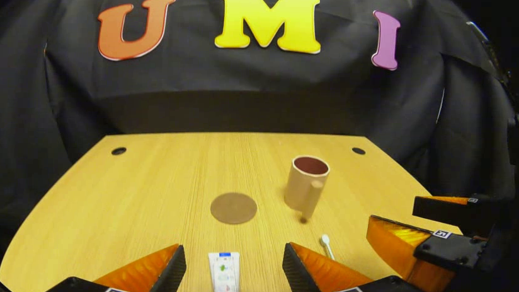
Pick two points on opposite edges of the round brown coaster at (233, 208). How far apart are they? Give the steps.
Real span ≈ 8.8 cm
Edge pixels: (210, 208), (256, 208)
Apparent span = 256 − 210 = 46 px
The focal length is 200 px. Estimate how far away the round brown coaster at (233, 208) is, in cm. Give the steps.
Distance from the camera = focal length × real span ÷ apparent span = 200 × 8.8 ÷ 46 = 38.3 cm
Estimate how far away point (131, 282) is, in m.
0.08
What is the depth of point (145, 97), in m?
0.58
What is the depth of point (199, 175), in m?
0.47
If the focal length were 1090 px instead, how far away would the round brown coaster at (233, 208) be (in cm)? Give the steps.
Distance from the camera = focal length × real span ÷ apparent span = 1090 × 8.8 ÷ 46 = 208.5 cm
